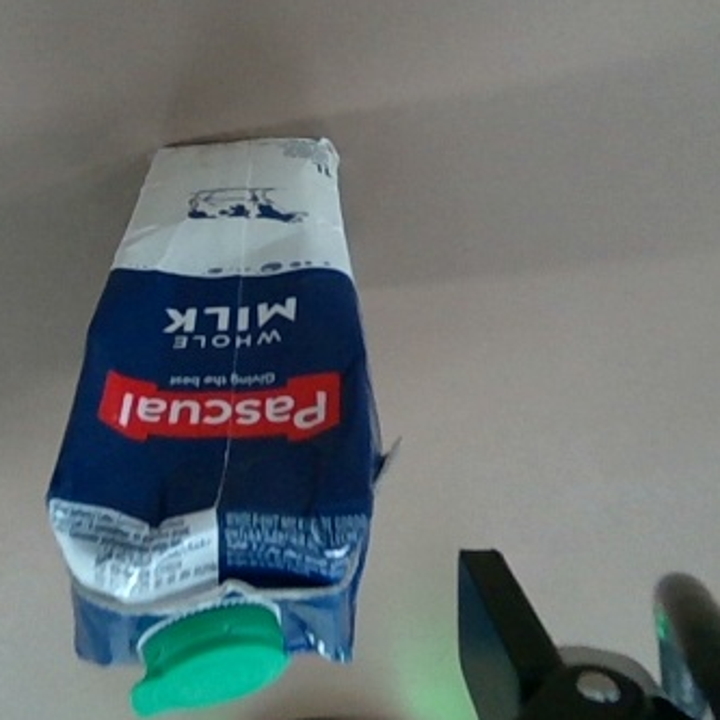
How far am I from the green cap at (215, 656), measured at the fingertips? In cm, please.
2.4 centimeters
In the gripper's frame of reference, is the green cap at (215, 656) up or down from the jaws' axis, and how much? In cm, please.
down: 2.3 centimeters
